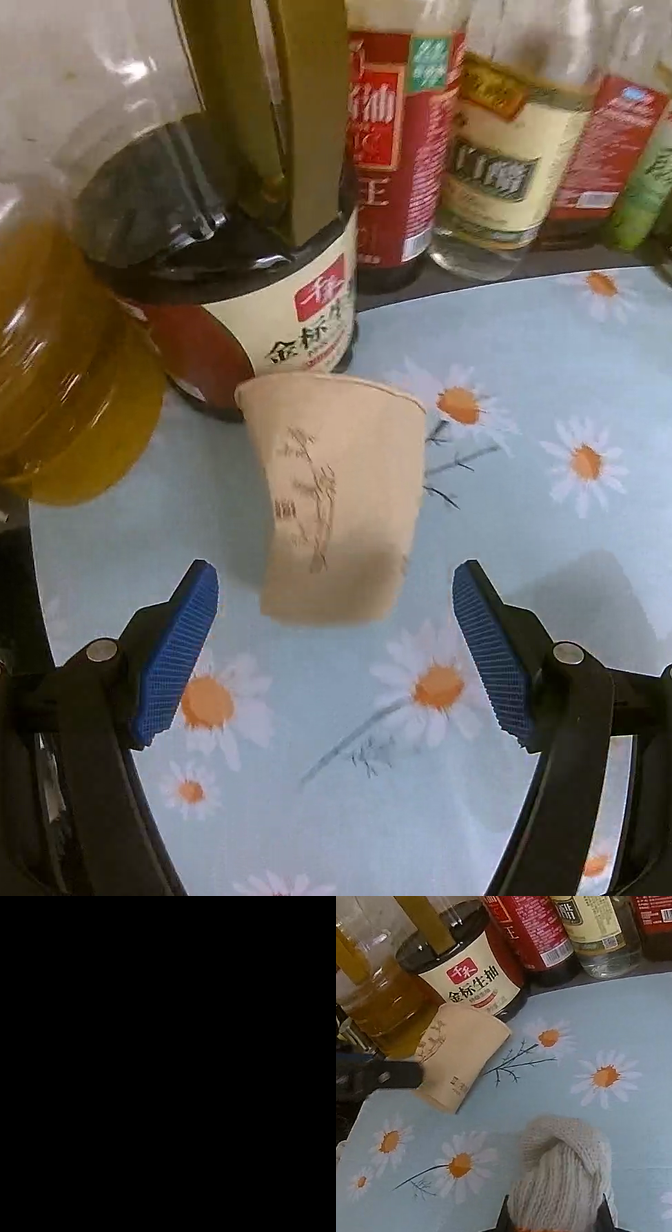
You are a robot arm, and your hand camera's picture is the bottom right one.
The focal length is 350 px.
pixel (465, 1093) z-depth: 29.6 cm
Euclidean pixel (635, 1133)–pixel (602, 964): 17.1 cm
lens-to-pixel (453, 908) distance: 31.8 cm
pixel (602, 964) z distance from camera: 31.1 cm
